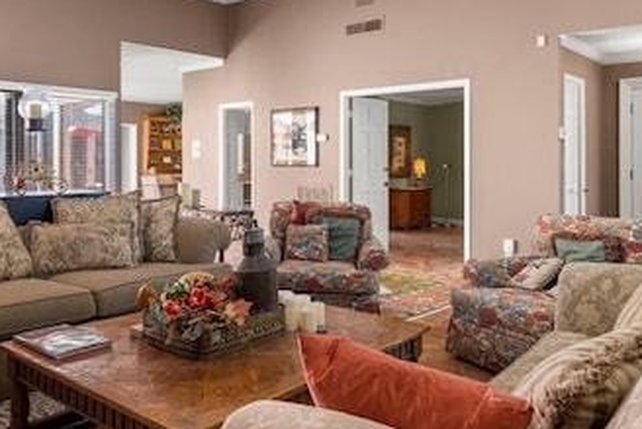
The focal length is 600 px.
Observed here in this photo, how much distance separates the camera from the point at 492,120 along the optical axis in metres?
6.05

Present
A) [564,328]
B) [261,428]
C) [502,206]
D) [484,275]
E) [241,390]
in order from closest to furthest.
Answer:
[261,428] < [241,390] < [564,328] < [484,275] < [502,206]

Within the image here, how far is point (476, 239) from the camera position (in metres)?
6.25

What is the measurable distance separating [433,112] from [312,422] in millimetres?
11298

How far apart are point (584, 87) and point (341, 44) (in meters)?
2.68

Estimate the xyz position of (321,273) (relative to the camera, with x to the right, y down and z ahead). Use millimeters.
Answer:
(-13, 393, 4182)

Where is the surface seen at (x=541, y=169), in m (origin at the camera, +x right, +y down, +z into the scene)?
(1.99, -0.44, 5.79)

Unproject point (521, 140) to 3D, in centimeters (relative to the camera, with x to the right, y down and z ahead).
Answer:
(186, -72, 588)

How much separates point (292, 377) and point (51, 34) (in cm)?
514

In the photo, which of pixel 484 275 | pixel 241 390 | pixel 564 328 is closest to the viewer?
pixel 241 390

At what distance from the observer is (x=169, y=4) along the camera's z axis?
23.0 ft

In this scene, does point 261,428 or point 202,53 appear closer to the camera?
point 261,428

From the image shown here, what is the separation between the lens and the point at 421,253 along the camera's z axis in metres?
8.04

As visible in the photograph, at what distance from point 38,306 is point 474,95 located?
4634mm

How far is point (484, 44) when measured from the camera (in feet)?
19.6

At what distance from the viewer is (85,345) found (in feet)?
7.60

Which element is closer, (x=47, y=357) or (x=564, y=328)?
(x=47, y=357)

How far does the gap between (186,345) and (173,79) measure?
8430 mm

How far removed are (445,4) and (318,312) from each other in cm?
448

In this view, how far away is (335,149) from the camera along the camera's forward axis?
7.06 metres

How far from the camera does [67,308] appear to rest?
313 centimetres

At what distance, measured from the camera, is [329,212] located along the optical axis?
15.4 ft

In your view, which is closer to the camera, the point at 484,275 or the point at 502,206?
the point at 484,275
